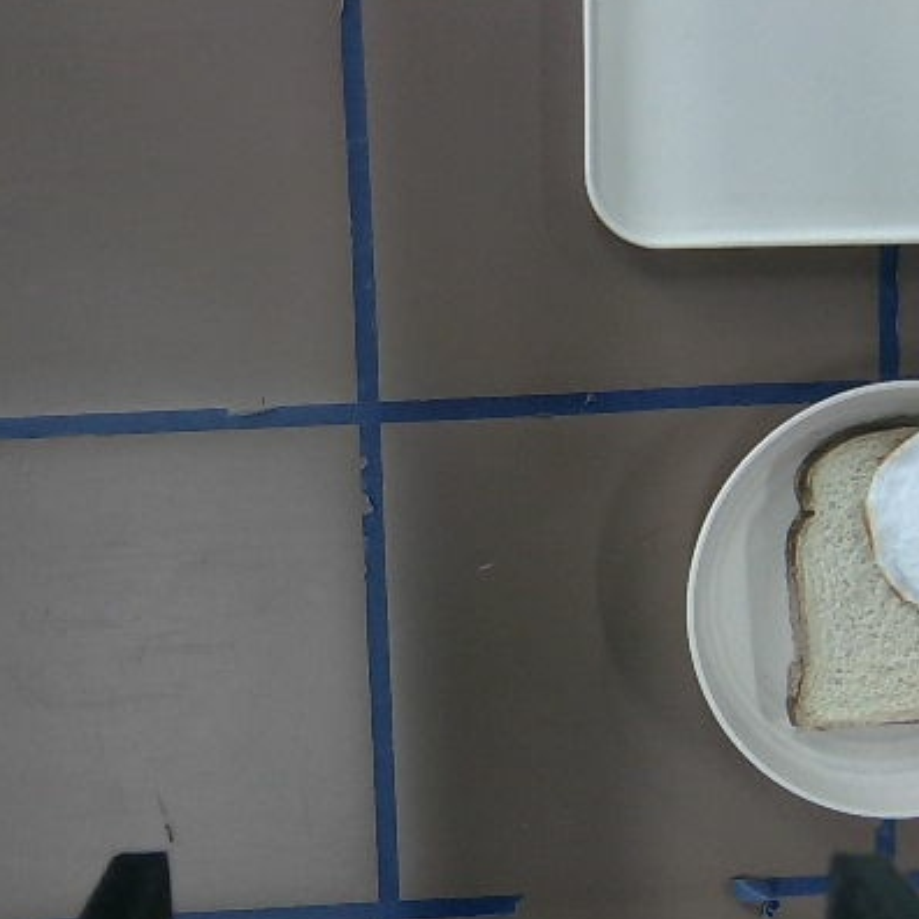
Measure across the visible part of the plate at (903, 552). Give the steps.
Real size ≈ 19.9 cm
Opposite edges: (903, 381), (903, 815)
Apparent size = 815 - 381 = 434 px
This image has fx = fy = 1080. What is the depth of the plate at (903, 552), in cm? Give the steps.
Depth = focal length * real size / apparent size = 1080 * 19.9 / 434 = 49.5 cm
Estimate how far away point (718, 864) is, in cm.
51.9
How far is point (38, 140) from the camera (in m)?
0.48
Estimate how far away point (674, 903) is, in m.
0.52
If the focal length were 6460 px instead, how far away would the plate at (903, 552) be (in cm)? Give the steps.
Depth = focal length * real size / apparent size = 6460 * 19.9 / 434 = 296.2 cm
